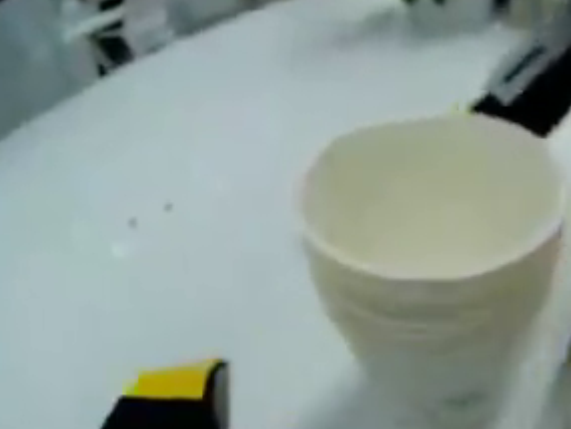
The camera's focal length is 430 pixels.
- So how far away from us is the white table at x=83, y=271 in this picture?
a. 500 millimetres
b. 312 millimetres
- b.
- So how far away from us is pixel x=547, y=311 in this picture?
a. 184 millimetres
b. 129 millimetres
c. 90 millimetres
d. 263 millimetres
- a.
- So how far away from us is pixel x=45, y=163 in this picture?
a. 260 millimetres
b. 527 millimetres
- b.
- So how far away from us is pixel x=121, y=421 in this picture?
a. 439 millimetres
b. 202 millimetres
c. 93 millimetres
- c.
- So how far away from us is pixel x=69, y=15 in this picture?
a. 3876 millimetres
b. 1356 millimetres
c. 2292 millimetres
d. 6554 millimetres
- a.
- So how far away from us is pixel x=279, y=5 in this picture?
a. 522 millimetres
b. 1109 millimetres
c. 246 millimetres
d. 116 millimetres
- b.
